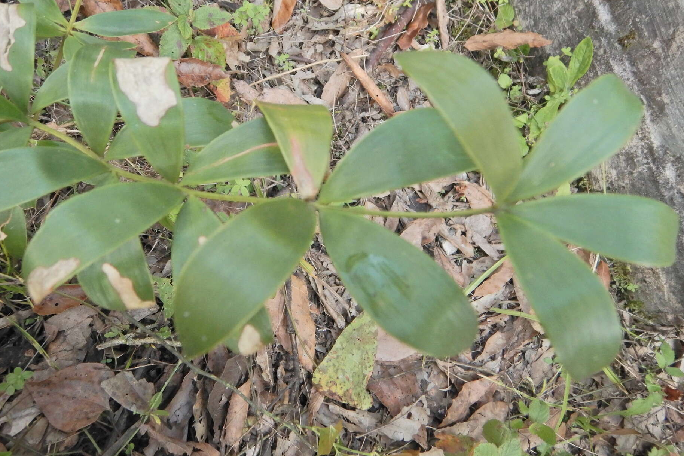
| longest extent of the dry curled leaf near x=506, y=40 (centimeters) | 8.8 |
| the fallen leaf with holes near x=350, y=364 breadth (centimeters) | 4.1 |
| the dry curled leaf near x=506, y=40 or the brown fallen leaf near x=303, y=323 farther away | dry curled leaf |
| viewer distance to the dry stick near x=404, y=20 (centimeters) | 53.5 |
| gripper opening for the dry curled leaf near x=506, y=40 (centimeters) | 2.0 |
